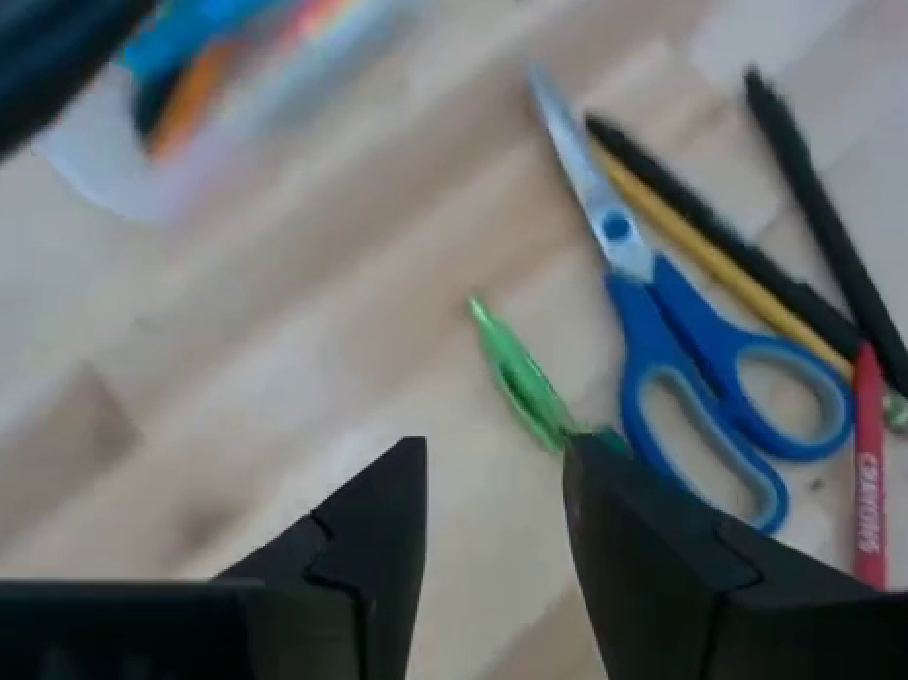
Going left to right through the image, is the blue-handled scissors at (682, 341) the first of the blue-handled scissors at (682, 341) and the red crayon at (868, 458) you would count?
yes

In image pixel coordinates, with x growing rightward, does the yellow pencil at (714, 262) have a smaller x value than the red crayon at (868, 458)?
yes

If the gripper is at the image centre, which way, right or left, must it move in the image to get away from the yellow pencil at (714, 262)?
left

After turning the image 90 degrees counterclockwise, is the green pen at (519, 375) below or above the blue-handled scissors at (682, 341)?
below

